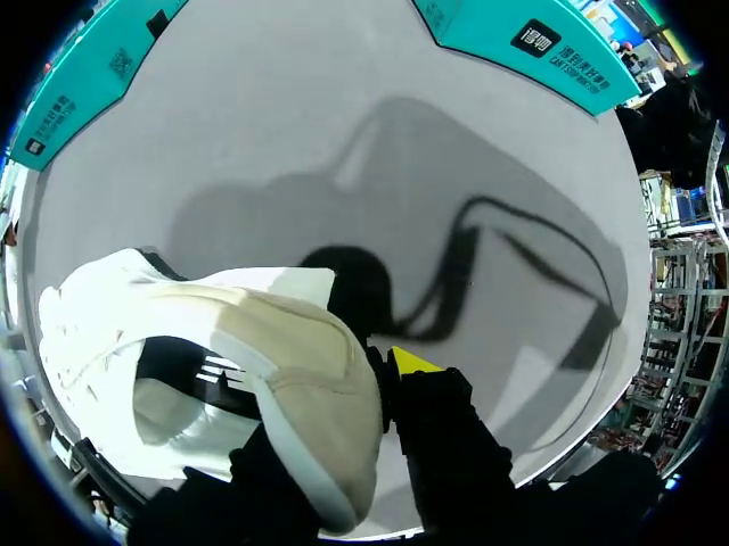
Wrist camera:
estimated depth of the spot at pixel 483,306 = 18.0 centimeters.
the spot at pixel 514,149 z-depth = 19.1 centimeters.
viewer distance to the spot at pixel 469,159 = 18.1 centimeters.
